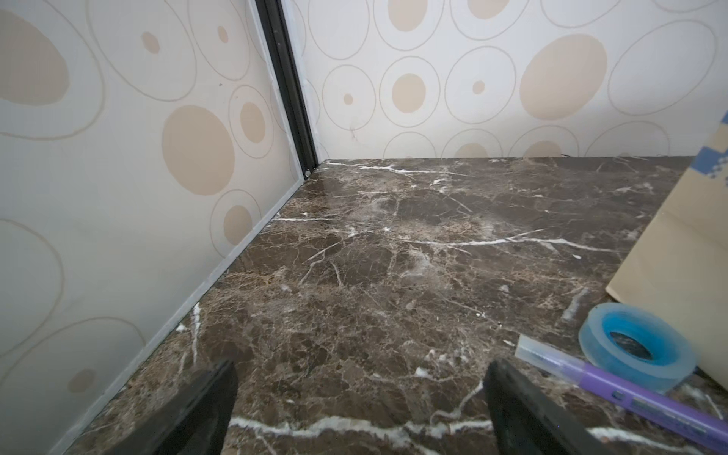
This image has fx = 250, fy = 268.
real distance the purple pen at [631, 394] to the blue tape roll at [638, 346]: 4.5 cm
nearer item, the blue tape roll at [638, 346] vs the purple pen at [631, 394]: the purple pen
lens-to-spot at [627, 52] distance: 34.0 cm
